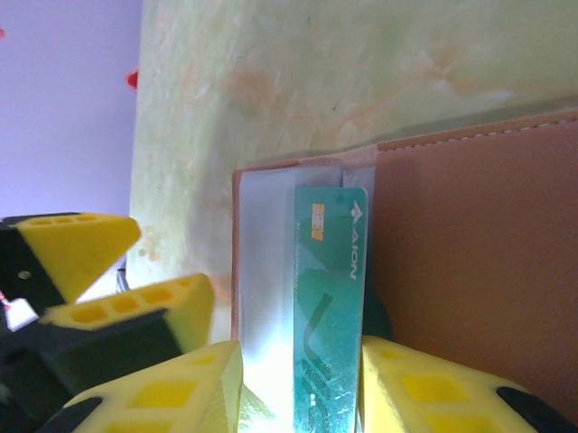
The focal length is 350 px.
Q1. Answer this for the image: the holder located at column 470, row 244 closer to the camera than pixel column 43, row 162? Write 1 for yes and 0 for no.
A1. 1

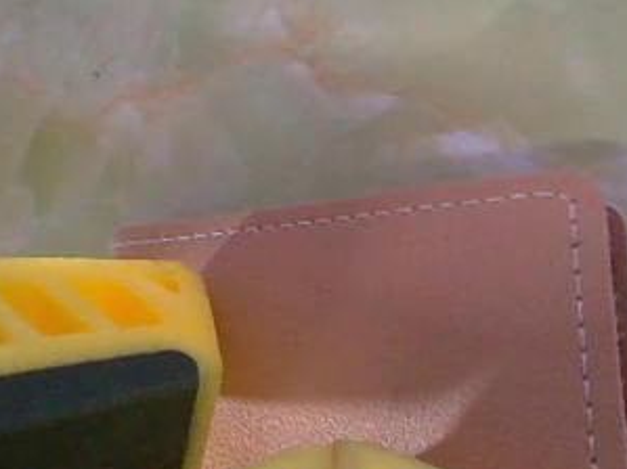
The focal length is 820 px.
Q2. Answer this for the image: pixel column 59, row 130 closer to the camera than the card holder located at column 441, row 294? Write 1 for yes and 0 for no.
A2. 0

